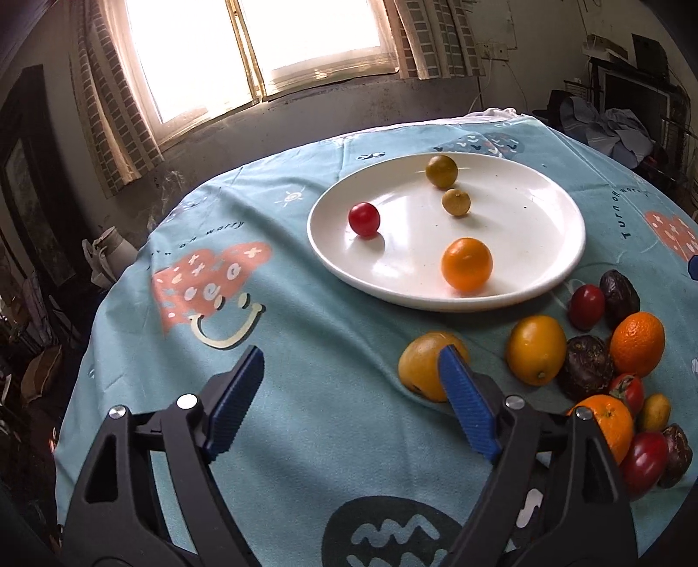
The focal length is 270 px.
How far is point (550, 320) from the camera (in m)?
0.115
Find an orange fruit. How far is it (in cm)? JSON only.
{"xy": [466, 261], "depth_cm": 15.6}
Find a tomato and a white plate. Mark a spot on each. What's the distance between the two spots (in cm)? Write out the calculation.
Tomato: at (364, 217), depth ≈ 23.3 cm
White plate: at (529, 223), depth ≈ 21.0 cm
Gap in the image plane ≈ 15.8 cm
Depth gap = 23.3 - 21.0 = 2.3 cm
Total distance = sqrt(gap in the image plane^2 + depth gap^2) = sqrt(15.8^2 + 2.3^2) = 16.0 cm
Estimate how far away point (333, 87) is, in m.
0.837
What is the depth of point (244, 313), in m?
0.208
